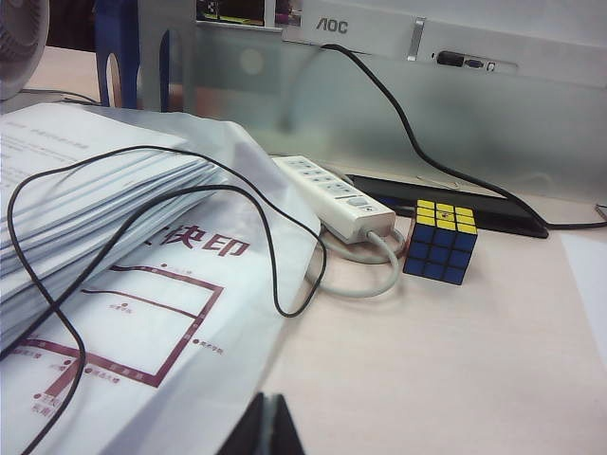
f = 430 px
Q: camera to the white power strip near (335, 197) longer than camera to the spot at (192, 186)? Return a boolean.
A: True
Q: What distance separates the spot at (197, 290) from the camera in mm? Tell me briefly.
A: 324 mm.
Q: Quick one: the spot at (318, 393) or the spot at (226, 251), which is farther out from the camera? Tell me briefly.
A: It would be the spot at (226, 251).
